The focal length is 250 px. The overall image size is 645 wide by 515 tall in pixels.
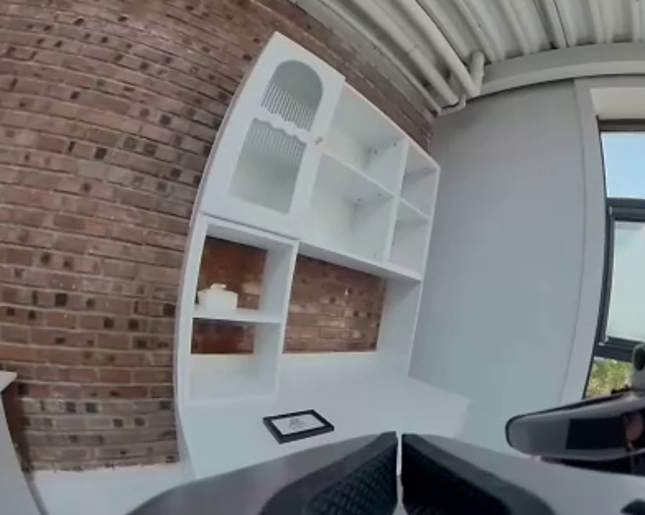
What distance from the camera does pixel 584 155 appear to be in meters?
0.87

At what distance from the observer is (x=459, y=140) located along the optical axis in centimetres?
157.3

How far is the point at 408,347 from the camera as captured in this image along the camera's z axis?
114.2 centimetres

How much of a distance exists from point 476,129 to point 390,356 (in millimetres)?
1646

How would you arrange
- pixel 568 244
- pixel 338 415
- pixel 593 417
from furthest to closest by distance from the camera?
pixel 568 244 → pixel 338 415 → pixel 593 417

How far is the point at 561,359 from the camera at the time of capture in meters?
0.74

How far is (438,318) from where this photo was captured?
1.34 meters

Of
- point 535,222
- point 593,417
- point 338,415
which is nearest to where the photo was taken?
point 593,417

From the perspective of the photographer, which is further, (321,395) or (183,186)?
(183,186)

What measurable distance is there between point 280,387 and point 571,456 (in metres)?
0.89

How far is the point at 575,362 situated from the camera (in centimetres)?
68.4

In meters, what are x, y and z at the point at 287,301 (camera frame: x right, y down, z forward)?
(-0.112, 0.134, 0.781)

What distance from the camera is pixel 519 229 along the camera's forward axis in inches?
43.14

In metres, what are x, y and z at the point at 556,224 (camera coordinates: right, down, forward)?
(1.169, -0.241, 0.935)

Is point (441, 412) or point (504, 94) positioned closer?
point (441, 412)

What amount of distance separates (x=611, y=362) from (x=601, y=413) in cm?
156.8

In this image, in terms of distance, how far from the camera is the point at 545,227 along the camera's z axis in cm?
98.2

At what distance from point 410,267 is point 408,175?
562 millimetres

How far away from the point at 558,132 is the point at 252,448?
2013 mm

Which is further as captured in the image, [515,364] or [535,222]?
[535,222]

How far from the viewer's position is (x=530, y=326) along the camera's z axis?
0.91 m

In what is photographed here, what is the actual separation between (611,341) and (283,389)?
1.72 metres

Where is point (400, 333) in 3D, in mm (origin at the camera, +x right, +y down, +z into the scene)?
(398, 391, 1205)
